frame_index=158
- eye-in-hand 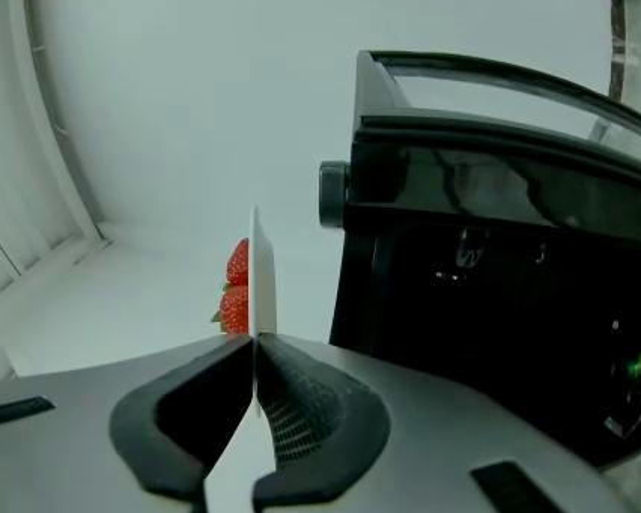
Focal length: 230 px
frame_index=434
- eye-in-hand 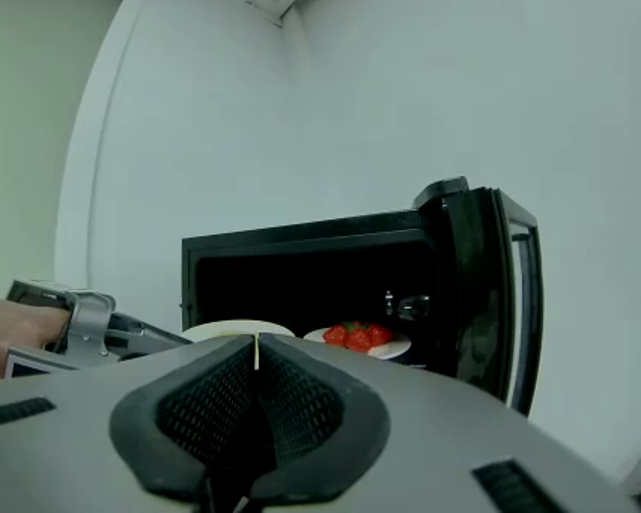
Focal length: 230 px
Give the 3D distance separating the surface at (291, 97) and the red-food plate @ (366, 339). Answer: 130.8 centimetres
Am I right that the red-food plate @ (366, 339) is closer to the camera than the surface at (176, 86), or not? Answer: Yes
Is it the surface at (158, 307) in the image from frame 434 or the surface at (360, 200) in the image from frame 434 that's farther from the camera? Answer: The surface at (360, 200) in the image from frame 434
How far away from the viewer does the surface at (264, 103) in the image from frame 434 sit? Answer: 95.8 centimetres
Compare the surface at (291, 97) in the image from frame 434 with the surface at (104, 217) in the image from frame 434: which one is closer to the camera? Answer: The surface at (104, 217) in the image from frame 434
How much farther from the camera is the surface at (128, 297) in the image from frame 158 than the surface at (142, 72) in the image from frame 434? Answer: 36.5 centimetres
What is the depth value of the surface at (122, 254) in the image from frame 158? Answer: 112.5 centimetres
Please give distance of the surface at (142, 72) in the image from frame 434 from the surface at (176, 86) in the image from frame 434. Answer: 15.6 centimetres
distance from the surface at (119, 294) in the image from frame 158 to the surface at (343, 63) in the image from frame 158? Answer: 143.0 centimetres
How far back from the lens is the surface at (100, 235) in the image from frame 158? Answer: 120.2 centimetres
